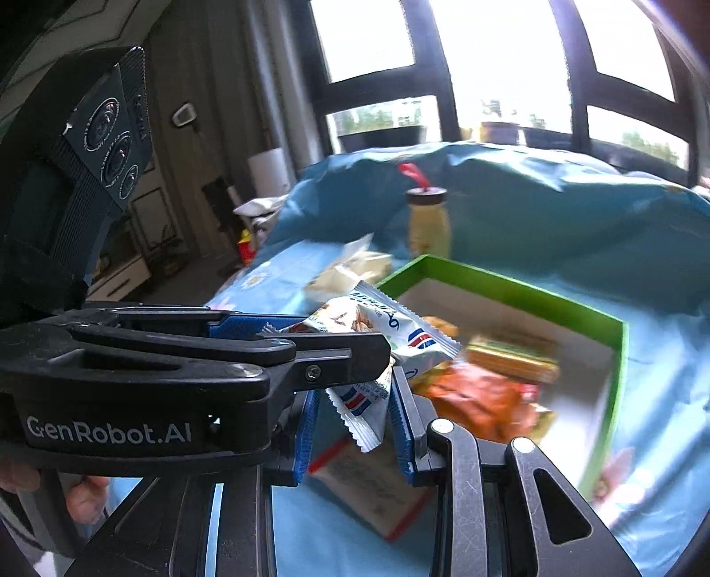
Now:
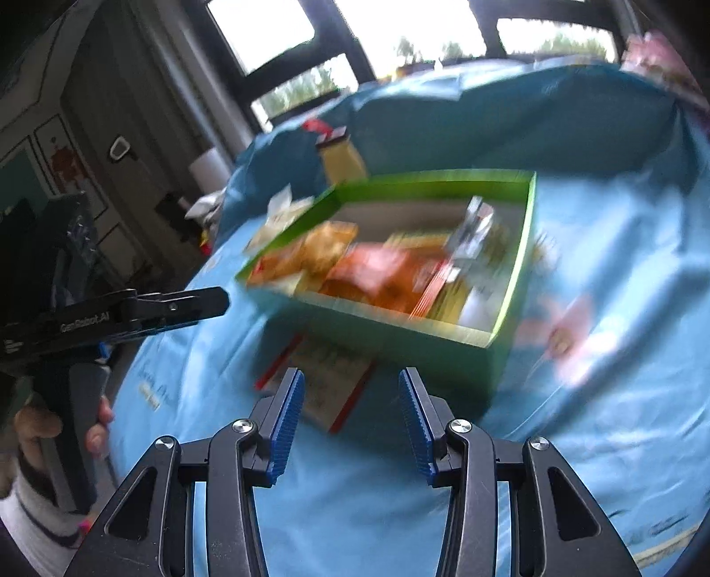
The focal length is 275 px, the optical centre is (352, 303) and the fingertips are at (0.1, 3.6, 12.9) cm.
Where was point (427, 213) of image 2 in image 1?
[515, 322]
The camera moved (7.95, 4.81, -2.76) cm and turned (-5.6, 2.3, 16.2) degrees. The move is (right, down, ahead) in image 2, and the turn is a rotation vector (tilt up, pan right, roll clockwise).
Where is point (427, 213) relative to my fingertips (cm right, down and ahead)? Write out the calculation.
Match in image 1: (515, 322)
Lens distortion: too large to triangulate
Depth by eye ≈ 30.8 cm
Right of the camera ≈ 8.9 cm
Down from the camera ≈ -10.8 cm
Offset = (right, down, depth) - fingertips = (8.9, -10.8, 30.8) - (0.1, 3.6, 12.9) = (8.8, -14.4, 17.9) cm
Between the fingers? no
